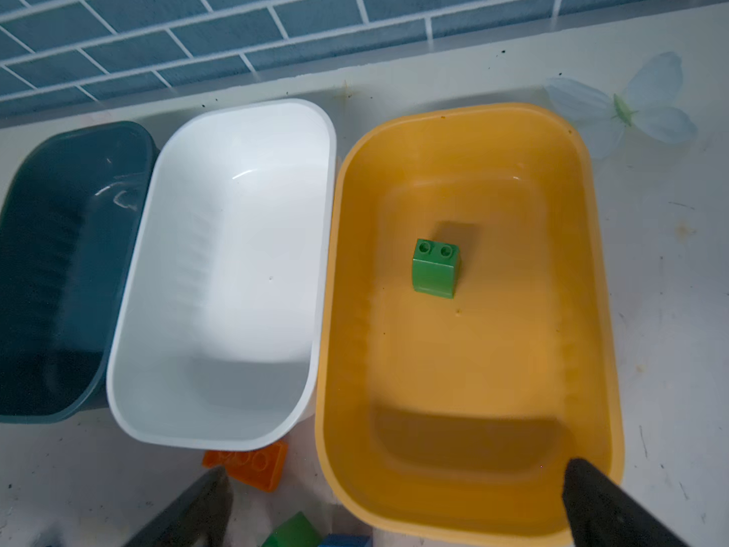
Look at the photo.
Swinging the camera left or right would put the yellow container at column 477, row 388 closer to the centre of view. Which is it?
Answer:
right
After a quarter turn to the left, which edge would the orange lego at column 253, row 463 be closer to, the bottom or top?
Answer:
bottom
